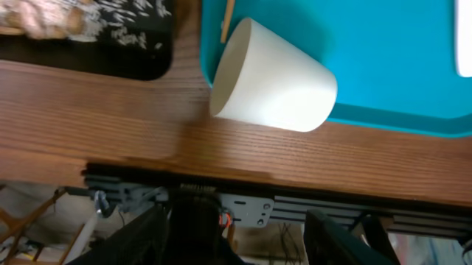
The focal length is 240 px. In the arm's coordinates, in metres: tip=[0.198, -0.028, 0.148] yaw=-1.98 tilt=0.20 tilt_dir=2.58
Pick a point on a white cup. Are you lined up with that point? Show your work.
White cup: pixel (276, 87)
Going straight down, the gripper lands at: (240, 108)
Error right in the picture: about 0.023 m
Error up in the picture: about 0.012 m
Picture right, in the arm's axes = (cos(yaw), sin(yaw)) = (cos(-1.98), sin(-1.98)) = (-0.398, -0.917)
Picture up, in the arm's axes = (-sin(yaw), cos(yaw)) = (0.917, -0.398)
Move = error right * picture right + error up * picture up = 0.023 * (-0.398, -0.917) + 0.012 * (0.917, -0.398) = (0.002, -0.026) m
Goal = tip + move = (0.198, -0.028) + (0.002, -0.026) = (0.200, -0.054) m
Distance to move = sqrt(0.002^2 + (-0.026)^2) = 0.026 m
Lined up (within 0.02 m)? 0.026 >= 0.02, so no
